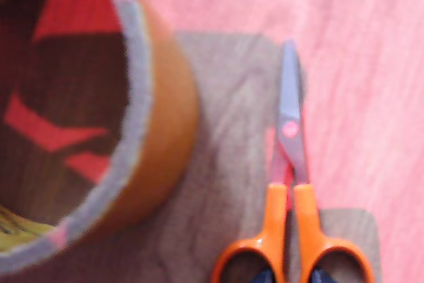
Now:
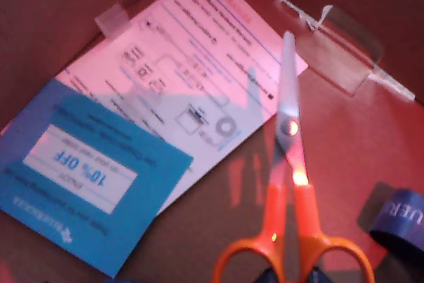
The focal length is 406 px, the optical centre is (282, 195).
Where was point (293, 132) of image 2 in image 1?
moved
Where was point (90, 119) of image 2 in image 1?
out of view
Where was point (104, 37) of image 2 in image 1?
out of view
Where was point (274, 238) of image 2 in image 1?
moved
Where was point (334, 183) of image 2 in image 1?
out of view
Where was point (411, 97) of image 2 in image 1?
out of view
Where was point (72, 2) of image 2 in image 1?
out of view
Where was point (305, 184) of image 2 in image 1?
moved
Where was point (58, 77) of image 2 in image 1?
out of view
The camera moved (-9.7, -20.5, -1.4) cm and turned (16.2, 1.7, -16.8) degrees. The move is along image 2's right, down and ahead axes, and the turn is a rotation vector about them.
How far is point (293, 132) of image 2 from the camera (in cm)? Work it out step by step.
Same point in image 1: it moved, so can't triangulate
Depth by eye ≈ 13.0 cm
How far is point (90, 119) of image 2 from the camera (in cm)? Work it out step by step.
Same point in image 1: out of view, so can't triangulate
Depth by eye ≈ 18.9 cm
